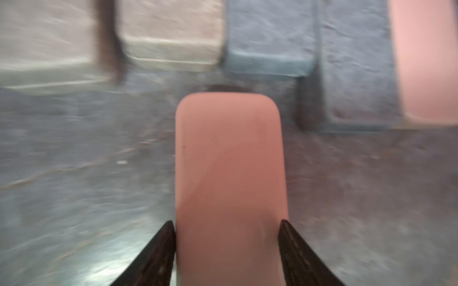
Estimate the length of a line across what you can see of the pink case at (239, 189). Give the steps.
Real size ~ 6.6 cm
Edge pixels: (175, 189), (286, 189)
Size in pixels = 286 - 175 = 111 px
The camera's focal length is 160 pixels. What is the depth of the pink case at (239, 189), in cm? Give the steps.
Distance from the camera = focal length * real size / size in pixels = 160 * 6.6 / 111 = 9.5 cm
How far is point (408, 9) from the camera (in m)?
0.130
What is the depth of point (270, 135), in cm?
10.2
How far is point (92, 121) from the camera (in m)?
0.119
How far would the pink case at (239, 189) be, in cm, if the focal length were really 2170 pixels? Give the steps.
Distance from the camera = focal length * real size / size in pixels = 2170 * 6.6 / 111 = 129.0 cm
